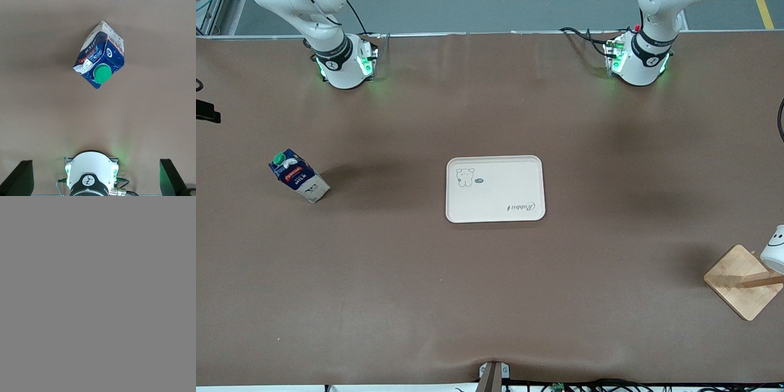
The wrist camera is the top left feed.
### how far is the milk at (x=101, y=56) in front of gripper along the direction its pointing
22.3 centimetres

